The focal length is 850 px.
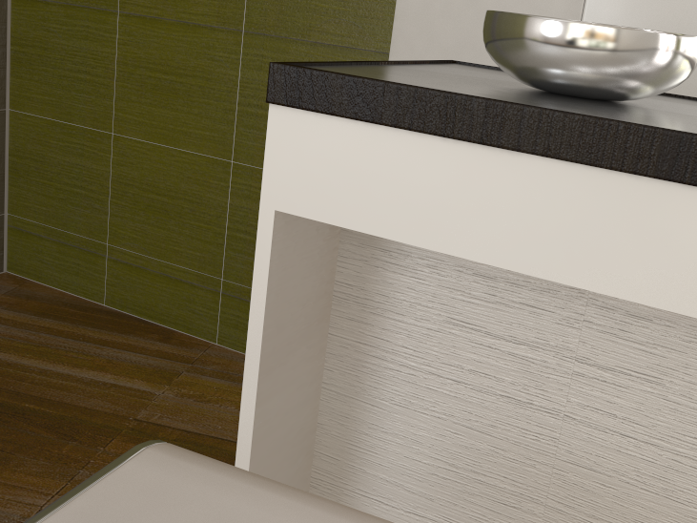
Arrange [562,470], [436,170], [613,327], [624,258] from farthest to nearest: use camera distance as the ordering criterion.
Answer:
[562,470] → [613,327] → [436,170] → [624,258]

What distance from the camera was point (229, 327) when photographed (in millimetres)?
2954

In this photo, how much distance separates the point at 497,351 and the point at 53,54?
2397 mm

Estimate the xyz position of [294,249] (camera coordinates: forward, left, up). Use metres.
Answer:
(1.22, 0.08, 0.02)

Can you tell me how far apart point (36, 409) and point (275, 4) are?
1394mm

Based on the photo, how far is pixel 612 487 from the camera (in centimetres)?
122

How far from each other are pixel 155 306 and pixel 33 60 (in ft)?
3.35

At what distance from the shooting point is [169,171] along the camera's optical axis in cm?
293

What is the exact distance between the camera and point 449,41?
2368 mm

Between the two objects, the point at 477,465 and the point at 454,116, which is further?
the point at 477,465

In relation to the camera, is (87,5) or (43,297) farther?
(43,297)

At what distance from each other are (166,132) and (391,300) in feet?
5.89

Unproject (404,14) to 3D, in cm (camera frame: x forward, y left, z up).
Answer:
(241, -16, 71)

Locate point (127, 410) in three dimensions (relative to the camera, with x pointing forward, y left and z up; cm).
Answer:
(248, 64, -43)

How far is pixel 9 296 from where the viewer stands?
3.20 metres

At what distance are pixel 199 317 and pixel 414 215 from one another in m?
2.06

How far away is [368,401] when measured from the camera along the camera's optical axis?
1.39 m

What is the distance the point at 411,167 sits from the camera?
104 cm

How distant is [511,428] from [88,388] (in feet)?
5.48

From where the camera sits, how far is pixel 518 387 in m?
1.26

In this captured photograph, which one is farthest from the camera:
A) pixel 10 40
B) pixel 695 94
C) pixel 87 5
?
pixel 10 40

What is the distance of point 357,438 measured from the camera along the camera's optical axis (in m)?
1.41
